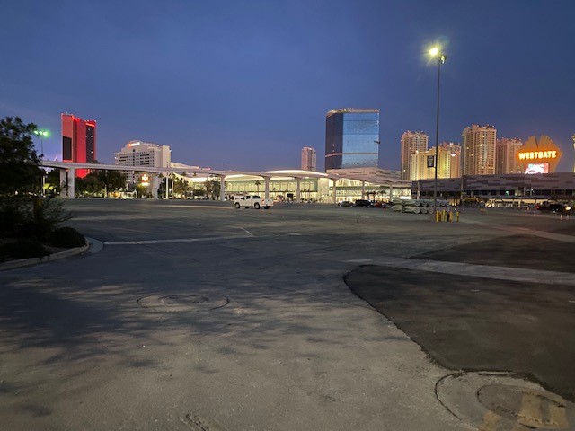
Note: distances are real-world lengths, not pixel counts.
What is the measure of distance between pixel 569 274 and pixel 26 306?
39.4 feet

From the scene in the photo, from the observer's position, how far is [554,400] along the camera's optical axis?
396 centimetres

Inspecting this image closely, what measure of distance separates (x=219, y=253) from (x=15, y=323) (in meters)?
8.11

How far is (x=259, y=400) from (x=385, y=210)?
208 ft

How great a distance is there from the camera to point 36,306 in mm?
6992

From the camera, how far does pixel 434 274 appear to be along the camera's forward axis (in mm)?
10586

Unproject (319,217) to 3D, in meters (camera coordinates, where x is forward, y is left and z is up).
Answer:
(37.75, -2.83, -0.20)

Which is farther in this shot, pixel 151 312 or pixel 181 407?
pixel 151 312

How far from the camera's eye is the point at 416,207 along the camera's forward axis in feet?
189

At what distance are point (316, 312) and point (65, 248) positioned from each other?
990cm

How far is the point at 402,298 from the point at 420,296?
1.34 feet

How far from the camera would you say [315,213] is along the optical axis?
4781 centimetres

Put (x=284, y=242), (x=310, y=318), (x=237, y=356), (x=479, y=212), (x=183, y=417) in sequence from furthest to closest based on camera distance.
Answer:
(x=479, y=212), (x=284, y=242), (x=310, y=318), (x=237, y=356), (x=183, y=417)

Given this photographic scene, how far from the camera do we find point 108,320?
630cm

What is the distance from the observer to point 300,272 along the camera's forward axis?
10656 millimetres

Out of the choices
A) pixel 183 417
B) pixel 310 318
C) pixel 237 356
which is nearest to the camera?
pixel 183 417

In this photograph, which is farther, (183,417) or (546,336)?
(546,336)

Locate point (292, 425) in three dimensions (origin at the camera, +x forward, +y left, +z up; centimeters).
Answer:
(350, -4, -173)

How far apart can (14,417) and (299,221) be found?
28399 mm

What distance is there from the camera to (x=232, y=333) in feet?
18.9

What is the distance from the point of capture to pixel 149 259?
12.4 meters

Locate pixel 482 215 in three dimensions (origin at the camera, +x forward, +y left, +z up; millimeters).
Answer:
(49844, -22899, -53)
